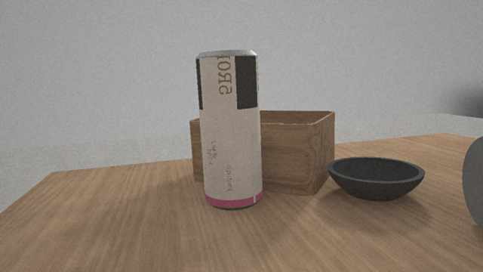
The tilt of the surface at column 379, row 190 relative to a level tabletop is 57 deg.
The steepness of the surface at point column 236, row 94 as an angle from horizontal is 90 deg.
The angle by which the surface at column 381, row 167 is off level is 57 deg.
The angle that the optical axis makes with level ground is 11 deg.
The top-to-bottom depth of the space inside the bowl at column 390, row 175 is 19 mm.
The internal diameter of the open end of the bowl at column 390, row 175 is 75 mm.
